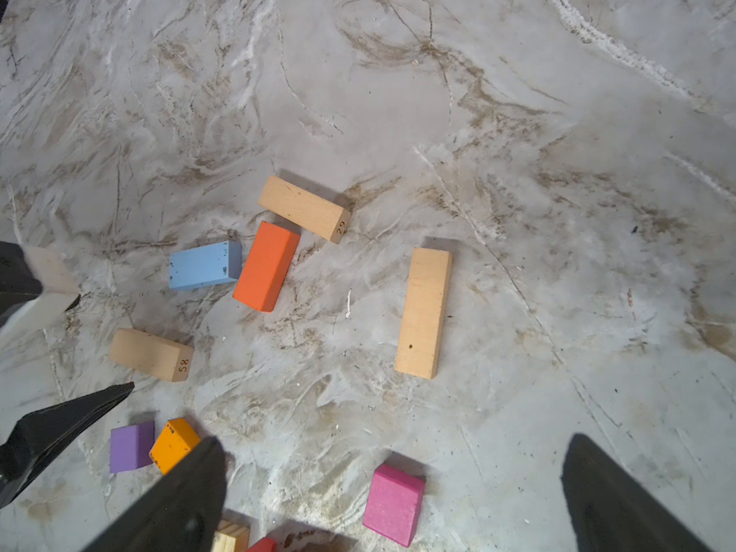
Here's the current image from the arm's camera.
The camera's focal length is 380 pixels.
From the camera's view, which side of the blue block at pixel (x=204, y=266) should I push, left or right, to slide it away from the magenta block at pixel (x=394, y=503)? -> right
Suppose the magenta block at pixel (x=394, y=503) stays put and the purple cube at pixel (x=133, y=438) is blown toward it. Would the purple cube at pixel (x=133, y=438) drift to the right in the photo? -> yes
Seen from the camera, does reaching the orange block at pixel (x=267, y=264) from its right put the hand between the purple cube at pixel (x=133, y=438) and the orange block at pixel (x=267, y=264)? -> no
